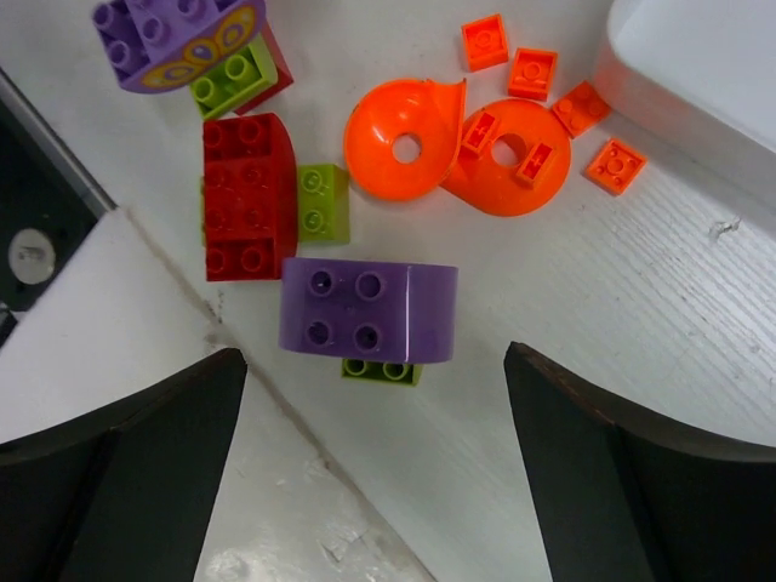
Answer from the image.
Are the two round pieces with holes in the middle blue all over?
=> No, the two round pieces with holes are orange.
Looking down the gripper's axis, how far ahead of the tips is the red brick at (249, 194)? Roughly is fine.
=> The approach depth from the fingertips to the red brick at (249, 194) is about 66 millimetres.
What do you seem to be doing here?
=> Picking up toy building bricks
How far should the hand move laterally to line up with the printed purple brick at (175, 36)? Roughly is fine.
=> With respect to the gripper tips, the lateral displacement of the printed purple brick at (175, 36) is 70 millimetres to the left.
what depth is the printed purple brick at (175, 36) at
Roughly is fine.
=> Relative to the camera, the printed purple brick at (175, 36) sits at a depth of 167 millimetres.
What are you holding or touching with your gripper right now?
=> My gripper isn't holding or touching anything; its fingers are open.
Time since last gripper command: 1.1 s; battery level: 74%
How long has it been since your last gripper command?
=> It has been 1.1 s since my last gripper command.
